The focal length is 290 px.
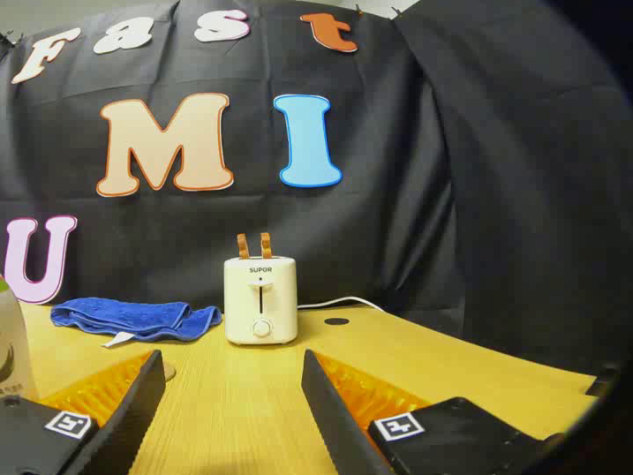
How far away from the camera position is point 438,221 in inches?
28.94

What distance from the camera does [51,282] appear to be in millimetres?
500

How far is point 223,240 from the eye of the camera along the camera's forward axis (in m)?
0.629

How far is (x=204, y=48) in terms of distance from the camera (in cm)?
61.5

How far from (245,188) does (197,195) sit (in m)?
0.118

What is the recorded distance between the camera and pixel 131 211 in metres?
0.577

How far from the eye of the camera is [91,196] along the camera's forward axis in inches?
21.60

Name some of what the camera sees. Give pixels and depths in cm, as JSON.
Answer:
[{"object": "yellow wooden tabletop", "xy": [239, 429], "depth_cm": 19.3}]

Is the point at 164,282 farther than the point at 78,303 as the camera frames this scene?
Yes

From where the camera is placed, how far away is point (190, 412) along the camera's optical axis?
0.686 ft

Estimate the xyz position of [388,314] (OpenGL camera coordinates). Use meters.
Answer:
(0.167, -0.191, -0.594)

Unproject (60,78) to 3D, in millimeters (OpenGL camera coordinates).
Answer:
(-789, 625, -482)

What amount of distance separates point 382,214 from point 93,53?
3.615 feet

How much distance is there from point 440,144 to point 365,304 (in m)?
0.556

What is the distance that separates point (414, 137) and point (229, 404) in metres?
0.823

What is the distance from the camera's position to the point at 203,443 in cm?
16.3

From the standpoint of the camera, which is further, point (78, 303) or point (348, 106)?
point (348, 106)
